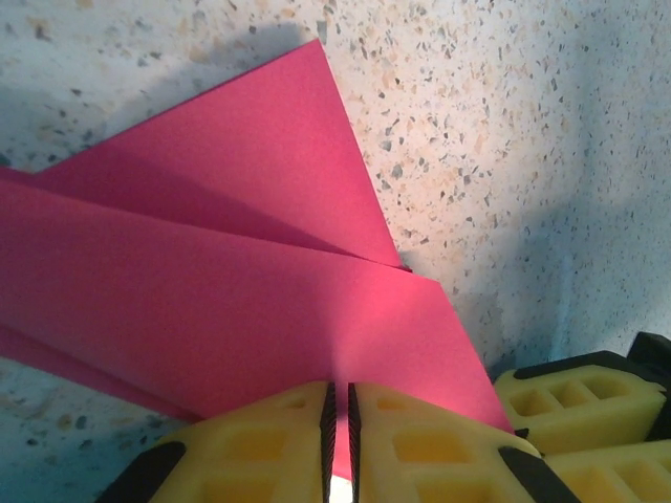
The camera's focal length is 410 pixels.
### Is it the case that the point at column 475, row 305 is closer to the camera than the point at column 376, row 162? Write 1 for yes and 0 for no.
0

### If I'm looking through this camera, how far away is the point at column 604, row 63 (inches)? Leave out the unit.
6.5

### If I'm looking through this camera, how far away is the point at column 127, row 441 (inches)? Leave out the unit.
2.7

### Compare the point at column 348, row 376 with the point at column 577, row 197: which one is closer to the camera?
point at column 348, row 376

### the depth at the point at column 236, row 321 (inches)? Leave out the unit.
3.0

